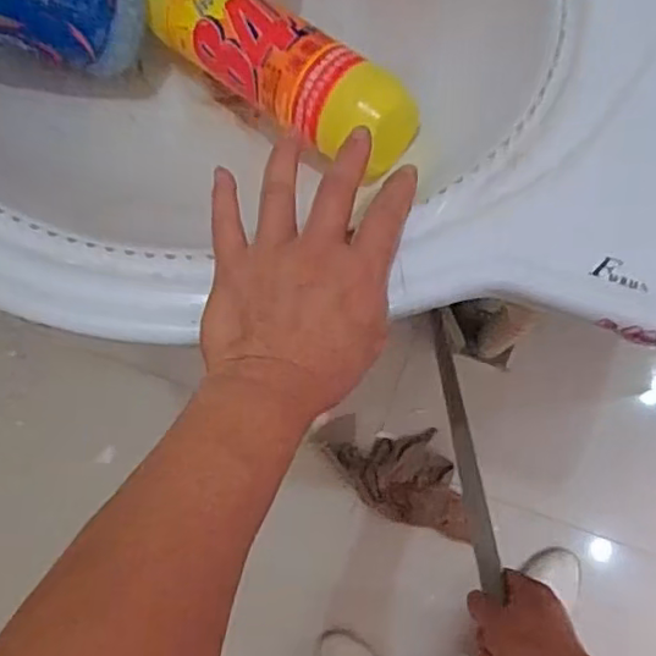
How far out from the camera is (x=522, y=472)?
1.191 metres

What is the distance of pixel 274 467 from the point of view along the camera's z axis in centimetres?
28.7

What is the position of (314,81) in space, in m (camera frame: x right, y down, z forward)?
(-0.008, -0.142, 0.436)

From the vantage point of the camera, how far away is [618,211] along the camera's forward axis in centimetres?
36.8

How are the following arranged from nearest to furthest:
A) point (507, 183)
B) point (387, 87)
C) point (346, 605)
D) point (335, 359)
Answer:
point (335, 359) < point (507, 183) < point (387, 87) < point (346, 605)

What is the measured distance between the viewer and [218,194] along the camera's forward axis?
1.185ft

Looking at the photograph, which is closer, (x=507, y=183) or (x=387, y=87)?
(x=507, y=183)

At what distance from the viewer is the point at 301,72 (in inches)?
17.25

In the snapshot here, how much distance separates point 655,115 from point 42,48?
14.93 inches

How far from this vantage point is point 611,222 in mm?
367

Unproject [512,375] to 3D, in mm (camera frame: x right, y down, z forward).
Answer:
(316, 88, 1219)

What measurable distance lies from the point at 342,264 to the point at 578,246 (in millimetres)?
123

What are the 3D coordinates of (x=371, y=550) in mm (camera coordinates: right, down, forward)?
(74, 378, 1156)

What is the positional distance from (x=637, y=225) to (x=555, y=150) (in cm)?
5.6

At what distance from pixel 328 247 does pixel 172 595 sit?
17.8cm

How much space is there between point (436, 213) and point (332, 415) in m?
0.851

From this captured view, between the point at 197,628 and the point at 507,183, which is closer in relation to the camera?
the point at 197,628

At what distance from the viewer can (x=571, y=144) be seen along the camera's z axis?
1.236 ft

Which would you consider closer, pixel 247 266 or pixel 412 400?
pixel 247 266

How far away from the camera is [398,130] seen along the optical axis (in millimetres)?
446

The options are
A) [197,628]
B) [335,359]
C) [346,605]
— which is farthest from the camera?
[346,605]

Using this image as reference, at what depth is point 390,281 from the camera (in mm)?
355

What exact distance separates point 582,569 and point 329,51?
987 mm
